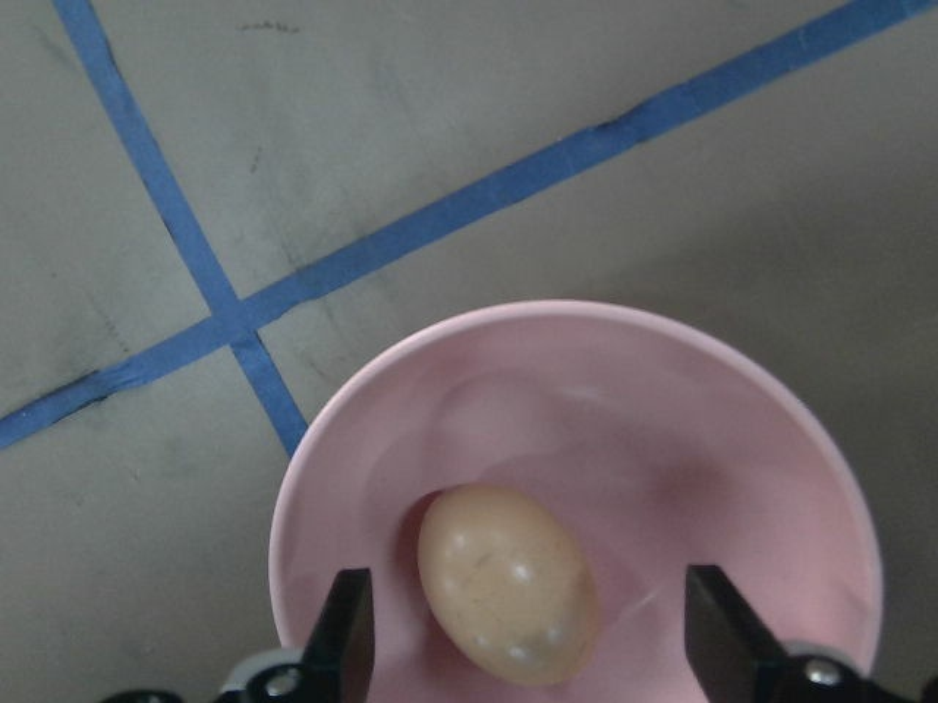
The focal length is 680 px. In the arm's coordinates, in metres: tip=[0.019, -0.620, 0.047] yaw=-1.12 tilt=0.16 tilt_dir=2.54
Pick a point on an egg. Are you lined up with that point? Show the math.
Egg: pixel (506, 577)
Spot straight below the gripper: (527, 576)
Error right in the image ≈ -0.005 m
Error up in the image ≈ 0.000 m
Image right, in the arm's axes = (cos(yaw), sin(yaw)) = (cos(-1.12), sin(-1.12)) = (0.436, -0.900)
Image up, in the arm's axes = (-sin(yaw), cos(yaw)) = (0.900, 0.436)
Move = error right × image right + error up × image up = -0.005 × (0.436, -0.900) + 0.000 × (0.900, 0.436) = (-0.002, 0.005) m
Target = tip + move = (0.019, -0.620) + (-0.002, 0.005) = (0.017, -0.615) m
Distance to move = √((-0.002)² + 0.005²) = 0.005 m
Lined up (within 0.02 m)? 0.005 < 0.02, so yes
